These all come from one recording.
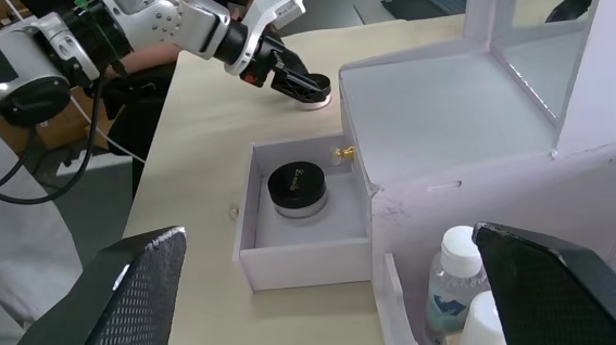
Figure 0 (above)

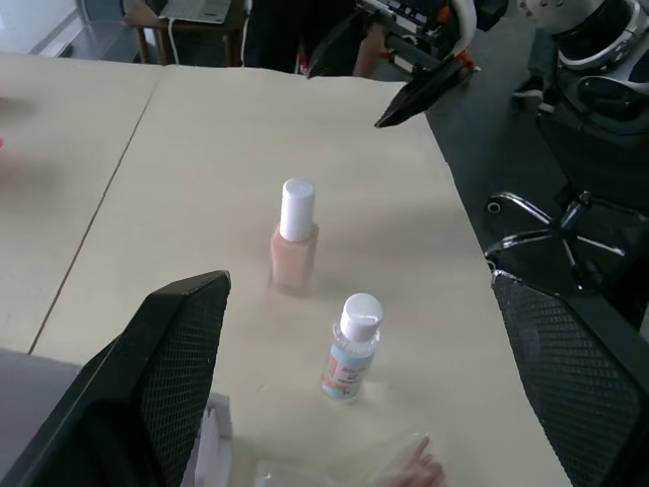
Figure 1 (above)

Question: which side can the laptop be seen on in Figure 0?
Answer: right

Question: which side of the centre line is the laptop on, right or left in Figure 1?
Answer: left

